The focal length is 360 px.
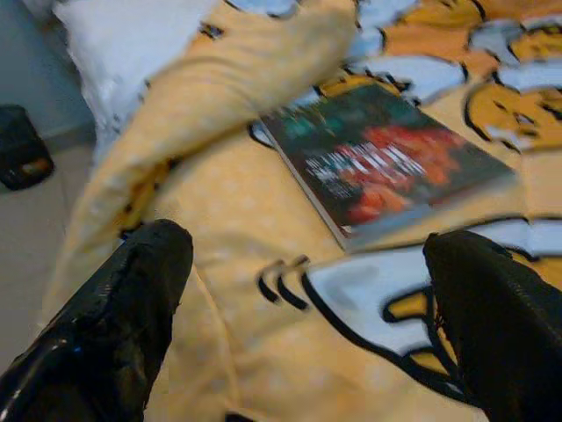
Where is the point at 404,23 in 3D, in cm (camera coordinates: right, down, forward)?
(18.7, -28.5, 54.0)

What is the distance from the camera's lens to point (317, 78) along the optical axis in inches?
16.57

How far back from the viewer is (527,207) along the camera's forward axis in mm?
247

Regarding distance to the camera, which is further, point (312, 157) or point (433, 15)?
point (433, 15)

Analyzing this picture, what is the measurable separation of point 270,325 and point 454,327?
0.507 feet

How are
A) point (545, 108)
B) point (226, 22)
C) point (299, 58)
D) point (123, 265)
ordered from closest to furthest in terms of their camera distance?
point (123, 265) < point (545, 108) < point (299, 58) < point (226, 22)

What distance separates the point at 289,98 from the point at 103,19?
783 mm

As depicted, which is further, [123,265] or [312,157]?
[312,157]

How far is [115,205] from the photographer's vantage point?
322 millimetres

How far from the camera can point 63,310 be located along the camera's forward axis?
61 millimetres

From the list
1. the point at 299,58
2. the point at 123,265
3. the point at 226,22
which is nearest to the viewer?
the point at 123,265

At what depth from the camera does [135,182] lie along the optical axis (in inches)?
12.83

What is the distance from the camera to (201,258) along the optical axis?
11.13 inches

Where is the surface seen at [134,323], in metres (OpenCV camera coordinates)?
(-0.028, 0.021, 0.067)

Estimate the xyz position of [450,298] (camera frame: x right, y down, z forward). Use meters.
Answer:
(0.043, 0.022, 0.090)

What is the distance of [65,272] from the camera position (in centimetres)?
32.7

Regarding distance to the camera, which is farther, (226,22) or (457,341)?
(226,22)

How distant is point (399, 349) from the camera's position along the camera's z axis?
194 mm

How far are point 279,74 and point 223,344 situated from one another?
29.1 cm

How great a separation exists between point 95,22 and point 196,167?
32.04 inches

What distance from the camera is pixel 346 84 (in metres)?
0.415

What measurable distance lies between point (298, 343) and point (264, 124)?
233mm

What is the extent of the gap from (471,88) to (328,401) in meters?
0.344
